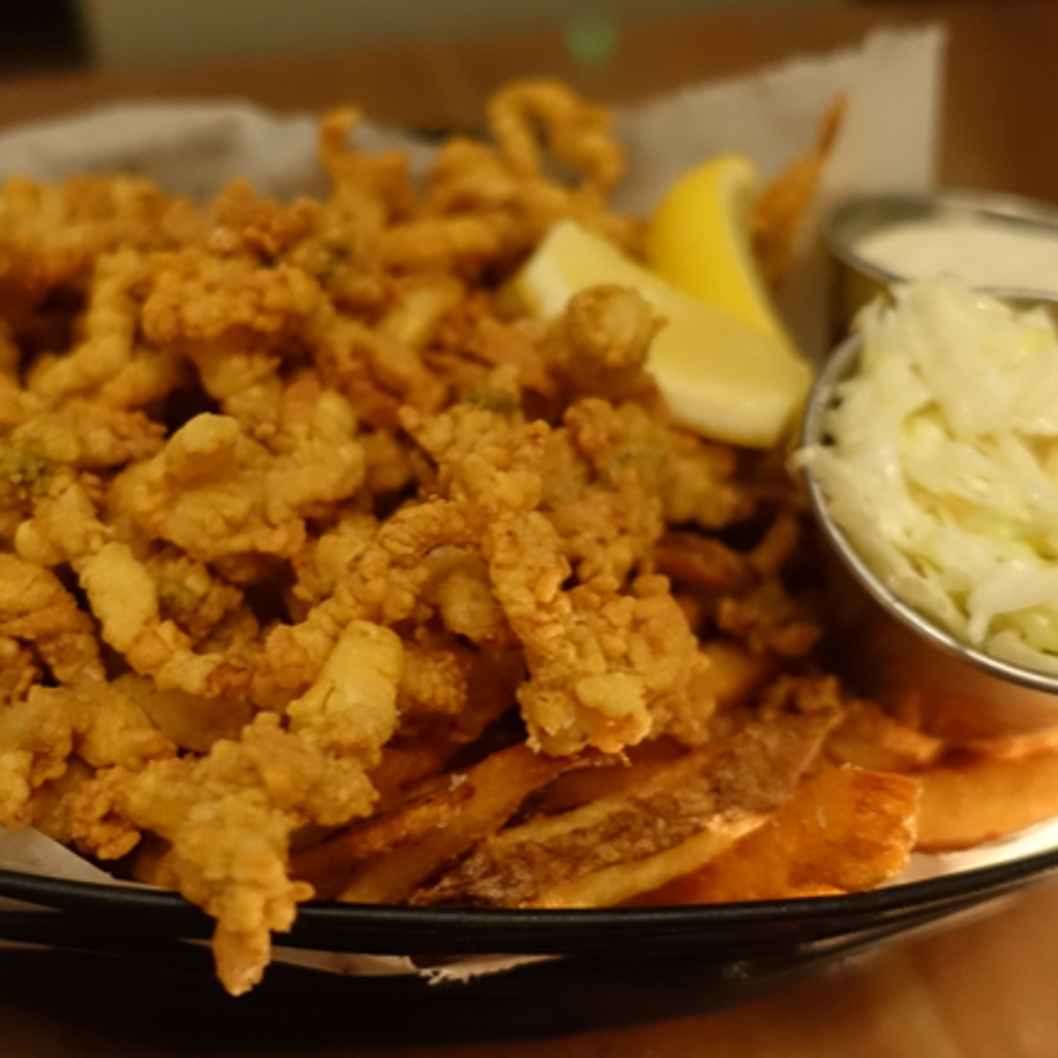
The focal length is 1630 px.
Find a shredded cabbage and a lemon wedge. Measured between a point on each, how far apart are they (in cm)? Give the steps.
Shredded cabbage: pixel (1044, 495), depth: about 20.8 cm
Lemon wedge: pixel (686, 346), depth: about 22.6 cm
Difference in the image plane: about 4.7 cm
Depth difference = 22.6 - 20.8 = 1.8 cm
Total distance = sqrt(difference in the image plane^2 + depth difference^2) = sqrt(4.7^2 + 1.8^2) = 5.0 cm
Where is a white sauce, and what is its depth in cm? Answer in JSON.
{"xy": [1031, 266], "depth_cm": 27.4}
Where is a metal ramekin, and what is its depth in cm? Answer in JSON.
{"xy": [984, 679], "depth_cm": 20.0}
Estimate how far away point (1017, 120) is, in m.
0.37
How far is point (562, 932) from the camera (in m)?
0.17
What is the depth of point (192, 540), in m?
0.19
